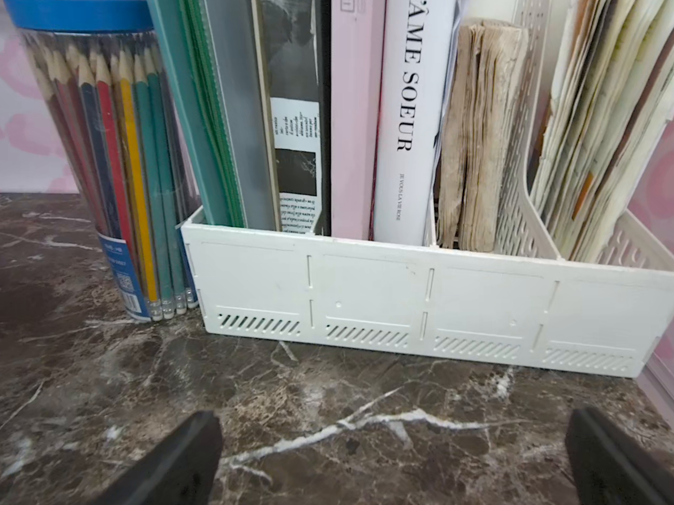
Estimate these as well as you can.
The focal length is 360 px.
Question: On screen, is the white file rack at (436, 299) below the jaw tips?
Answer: no

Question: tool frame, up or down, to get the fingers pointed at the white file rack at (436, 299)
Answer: down

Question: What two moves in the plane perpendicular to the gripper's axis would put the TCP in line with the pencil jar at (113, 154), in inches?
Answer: left by 6.6 inches, then up by 1.1 inches

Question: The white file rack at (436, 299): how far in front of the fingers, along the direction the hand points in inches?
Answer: 5.4 inches

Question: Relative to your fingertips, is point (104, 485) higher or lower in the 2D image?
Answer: lower

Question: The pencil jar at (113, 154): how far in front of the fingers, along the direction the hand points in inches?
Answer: 5.9 inches

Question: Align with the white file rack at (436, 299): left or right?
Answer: right

